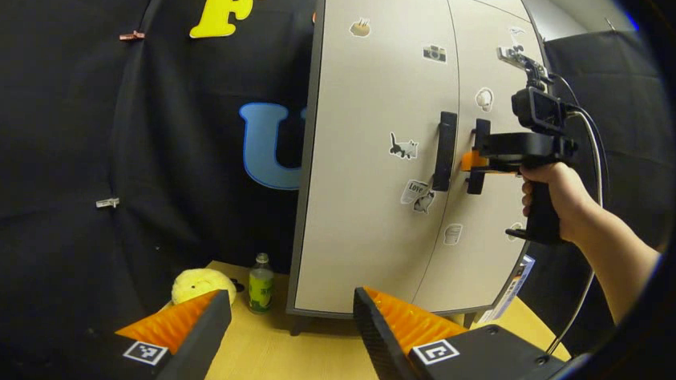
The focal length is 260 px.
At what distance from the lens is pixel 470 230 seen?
0.474 meters

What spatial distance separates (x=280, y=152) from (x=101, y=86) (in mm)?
703

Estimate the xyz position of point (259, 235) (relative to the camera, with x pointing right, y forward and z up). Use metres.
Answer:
(-0.278, 0.882, -0.190)

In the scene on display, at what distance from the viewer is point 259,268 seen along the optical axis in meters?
0.619

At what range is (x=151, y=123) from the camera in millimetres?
707

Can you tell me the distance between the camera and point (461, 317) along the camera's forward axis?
25.36 inches

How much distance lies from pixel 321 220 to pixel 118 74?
0.906 metres

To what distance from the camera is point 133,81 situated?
2.037ft

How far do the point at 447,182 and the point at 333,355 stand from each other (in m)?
0.519

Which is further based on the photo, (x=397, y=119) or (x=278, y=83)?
(x=278, y=83)

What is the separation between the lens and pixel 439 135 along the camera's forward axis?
0.397 meters

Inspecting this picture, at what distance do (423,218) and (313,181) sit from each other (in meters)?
0.220

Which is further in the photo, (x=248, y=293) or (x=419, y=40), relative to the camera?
(x=248, y=293)

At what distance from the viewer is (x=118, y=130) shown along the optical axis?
2.086 ft

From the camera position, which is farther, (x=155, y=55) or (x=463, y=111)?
(x=155, y=55)

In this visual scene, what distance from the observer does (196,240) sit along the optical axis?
86.6cm

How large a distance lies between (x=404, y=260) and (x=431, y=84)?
0.380 meters

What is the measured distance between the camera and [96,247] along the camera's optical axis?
1.921 ft

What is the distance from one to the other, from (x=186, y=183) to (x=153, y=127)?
272 millimetres

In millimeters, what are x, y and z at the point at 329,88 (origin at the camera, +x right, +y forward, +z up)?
(-8, 404, 194)

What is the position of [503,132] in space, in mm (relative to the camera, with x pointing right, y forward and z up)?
(337, 426, 118)
